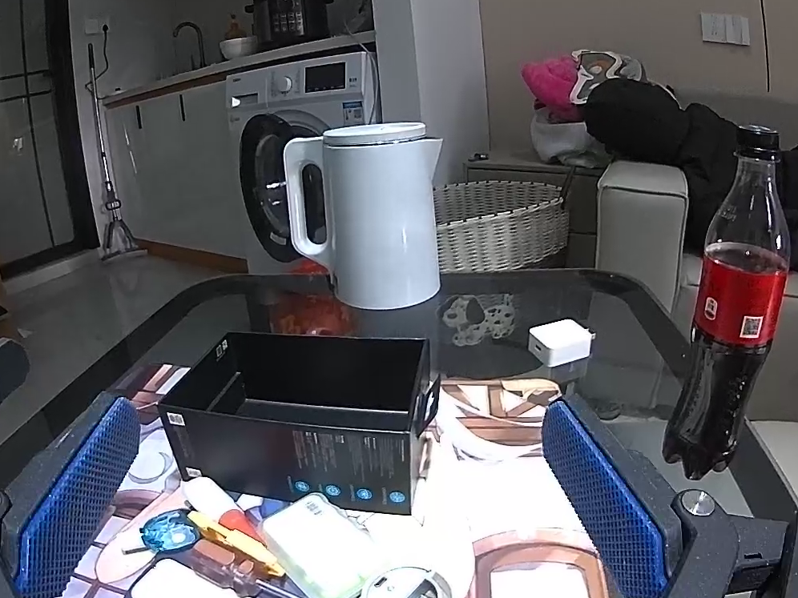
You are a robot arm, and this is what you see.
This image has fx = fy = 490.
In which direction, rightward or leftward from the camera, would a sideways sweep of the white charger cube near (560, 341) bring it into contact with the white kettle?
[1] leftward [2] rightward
[1] leftward
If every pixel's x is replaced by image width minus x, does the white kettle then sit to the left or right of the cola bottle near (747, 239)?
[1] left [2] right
[2] right
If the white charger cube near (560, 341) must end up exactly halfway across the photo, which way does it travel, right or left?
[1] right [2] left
[2] left
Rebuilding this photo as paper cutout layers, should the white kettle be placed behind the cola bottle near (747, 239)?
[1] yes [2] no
[1] yes
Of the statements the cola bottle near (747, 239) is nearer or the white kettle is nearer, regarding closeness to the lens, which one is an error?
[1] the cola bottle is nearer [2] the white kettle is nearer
[2] the white kettle is nearer
